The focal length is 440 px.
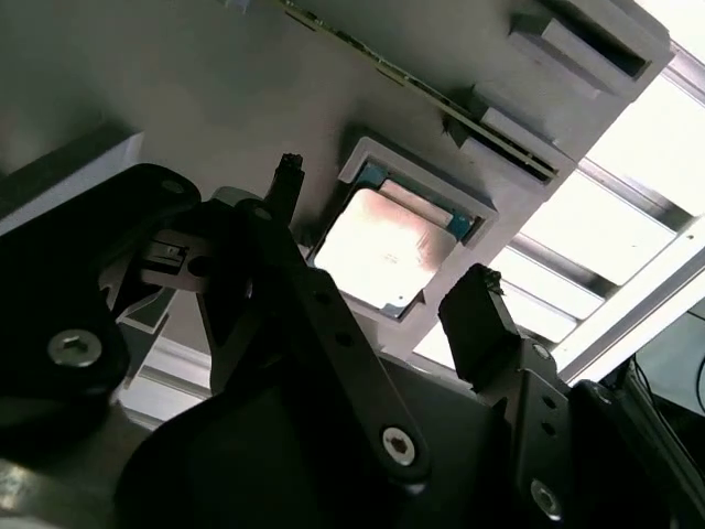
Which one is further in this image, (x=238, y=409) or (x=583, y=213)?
(x=583, y=213)

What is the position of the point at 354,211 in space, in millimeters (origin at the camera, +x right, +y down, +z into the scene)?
(1, -18, 154)

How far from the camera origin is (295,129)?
6.07 inches

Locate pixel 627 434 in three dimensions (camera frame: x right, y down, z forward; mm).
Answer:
(59, 37, 92)

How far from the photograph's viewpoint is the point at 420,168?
5.84 inches

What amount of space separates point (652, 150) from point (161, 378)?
0.825ft

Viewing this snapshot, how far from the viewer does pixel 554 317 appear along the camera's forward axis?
8.12 inches

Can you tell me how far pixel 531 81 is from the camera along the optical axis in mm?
143

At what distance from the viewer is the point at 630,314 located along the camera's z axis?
0.203 metres

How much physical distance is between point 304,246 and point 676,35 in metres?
0.143

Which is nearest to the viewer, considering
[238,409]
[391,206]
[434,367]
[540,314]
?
[238,409]

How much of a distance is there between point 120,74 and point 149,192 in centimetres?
7.7

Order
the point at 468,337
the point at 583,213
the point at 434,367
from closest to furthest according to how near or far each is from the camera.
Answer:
the point at 468,337 → the point at 583,213 → the point at 434,367

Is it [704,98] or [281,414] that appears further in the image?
[704,98]

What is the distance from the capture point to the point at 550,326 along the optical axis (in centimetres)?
20.9

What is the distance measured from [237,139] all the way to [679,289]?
20.1 centimetres

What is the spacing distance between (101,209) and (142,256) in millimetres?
13

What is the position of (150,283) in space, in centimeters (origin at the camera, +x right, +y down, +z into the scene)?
(-4.4, 0.5, 9.7)

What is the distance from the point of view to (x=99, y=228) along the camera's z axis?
81 millimetres

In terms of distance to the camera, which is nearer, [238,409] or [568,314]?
[238,409]

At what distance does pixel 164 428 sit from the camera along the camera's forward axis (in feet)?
0.198

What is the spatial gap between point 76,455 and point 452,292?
11.9 cm

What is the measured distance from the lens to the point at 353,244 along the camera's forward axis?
162mm
